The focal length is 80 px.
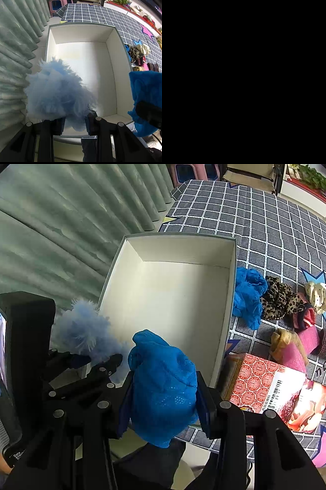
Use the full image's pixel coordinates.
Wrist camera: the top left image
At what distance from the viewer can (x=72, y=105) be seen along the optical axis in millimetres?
66

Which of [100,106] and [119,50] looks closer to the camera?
[119,50]

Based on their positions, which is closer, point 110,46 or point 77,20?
point 110,46

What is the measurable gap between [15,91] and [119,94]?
0.852m

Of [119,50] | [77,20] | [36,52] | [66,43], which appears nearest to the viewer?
[119,50]

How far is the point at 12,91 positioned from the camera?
0.513 meters

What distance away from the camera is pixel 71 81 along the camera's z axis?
0.064 metres

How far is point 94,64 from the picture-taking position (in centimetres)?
25.6

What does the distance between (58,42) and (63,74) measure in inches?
9.56

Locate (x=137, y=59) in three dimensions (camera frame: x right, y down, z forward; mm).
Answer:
(236, -94, 245)

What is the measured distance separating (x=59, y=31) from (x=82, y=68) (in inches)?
5.66

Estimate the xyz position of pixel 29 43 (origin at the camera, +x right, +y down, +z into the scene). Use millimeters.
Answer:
(-577, -451, 657)

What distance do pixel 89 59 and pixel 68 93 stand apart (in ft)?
0.709

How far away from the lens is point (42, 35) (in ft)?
2.871

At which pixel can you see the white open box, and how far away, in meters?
[82,33], 0.222 meters

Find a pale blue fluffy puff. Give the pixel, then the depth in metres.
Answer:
(56,94), 0.054 metres

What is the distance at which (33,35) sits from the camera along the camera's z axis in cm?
68.1

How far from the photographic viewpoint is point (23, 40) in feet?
1.782

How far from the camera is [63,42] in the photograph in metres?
0.254
